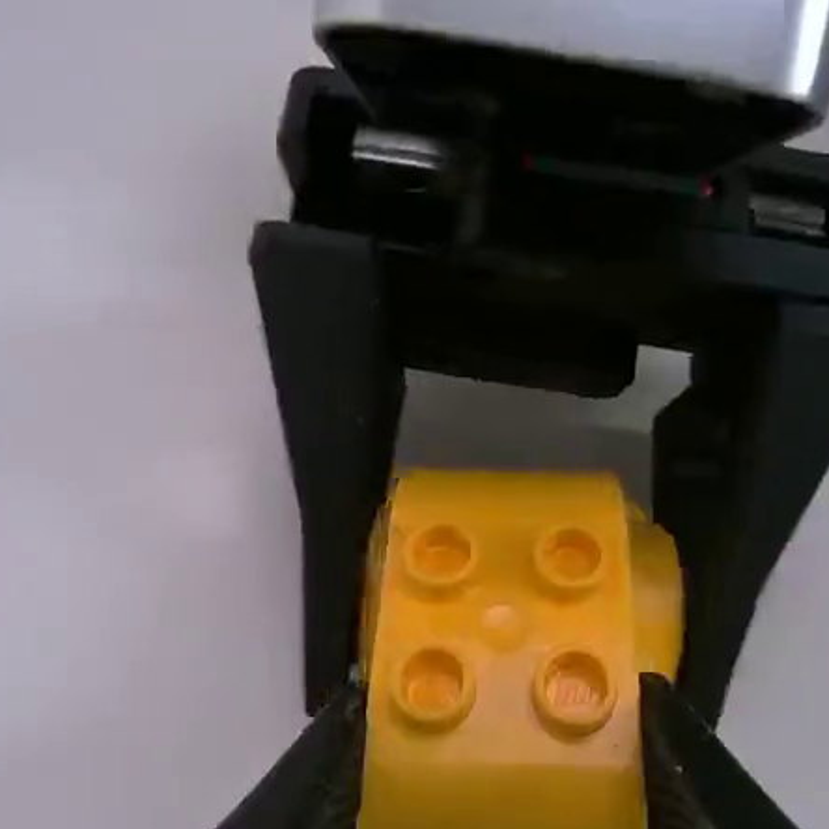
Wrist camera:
- How far the fingers are from the yellow block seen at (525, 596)?
- I estimate 1.7 centimetres.
